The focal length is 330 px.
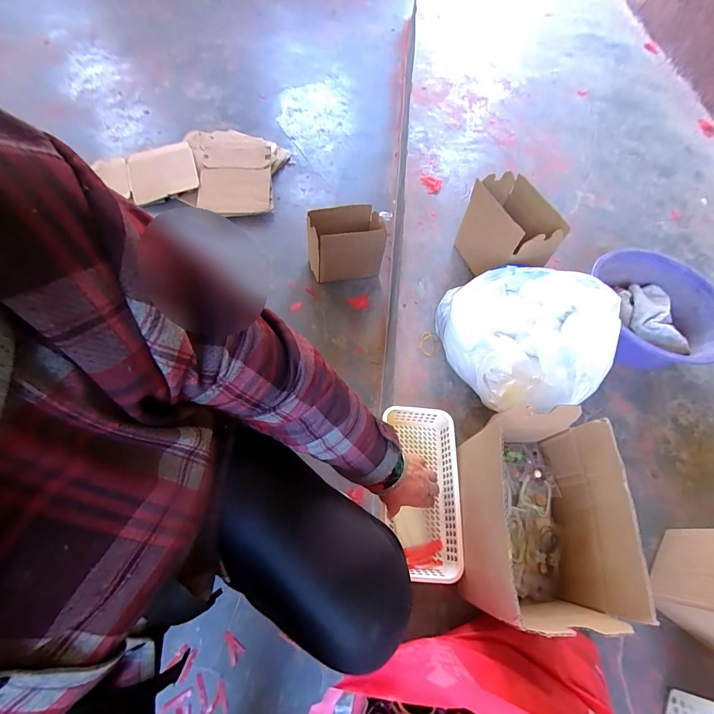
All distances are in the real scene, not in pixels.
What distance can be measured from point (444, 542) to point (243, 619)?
1.401 ft

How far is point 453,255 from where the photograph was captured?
2.894 feet

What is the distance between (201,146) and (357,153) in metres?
0.62

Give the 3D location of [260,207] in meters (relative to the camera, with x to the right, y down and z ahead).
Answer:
(-0.333, -0.515, 1.149)

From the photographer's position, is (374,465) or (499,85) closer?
(374,465)

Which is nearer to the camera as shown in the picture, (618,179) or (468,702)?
(468,702)

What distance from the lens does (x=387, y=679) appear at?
1.076 feet

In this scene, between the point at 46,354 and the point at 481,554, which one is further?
the point at 481,554

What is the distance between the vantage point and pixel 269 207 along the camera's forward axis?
1.16 metres

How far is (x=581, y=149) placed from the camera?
1.10 meters

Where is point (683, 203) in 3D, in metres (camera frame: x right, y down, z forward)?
(1.022, -0.482, 1.044)

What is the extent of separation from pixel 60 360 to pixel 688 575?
79.1 cm

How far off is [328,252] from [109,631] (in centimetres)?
87.3

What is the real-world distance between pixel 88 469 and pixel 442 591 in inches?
22.07

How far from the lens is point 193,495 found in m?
0.24

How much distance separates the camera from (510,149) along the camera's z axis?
1113 mm

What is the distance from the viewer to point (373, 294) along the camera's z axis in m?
1.05

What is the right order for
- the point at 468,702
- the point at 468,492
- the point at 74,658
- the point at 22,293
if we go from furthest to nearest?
the point at 468,492, the point at 468,702, the point at 74,658, the point at 22,293

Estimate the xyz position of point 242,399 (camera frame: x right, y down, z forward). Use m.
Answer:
(-0.094, 0.035, 0.275)

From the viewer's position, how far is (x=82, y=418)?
0.17m

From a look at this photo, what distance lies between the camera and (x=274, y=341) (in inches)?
12.08

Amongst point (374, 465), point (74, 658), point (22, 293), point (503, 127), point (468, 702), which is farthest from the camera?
point (503, 127)
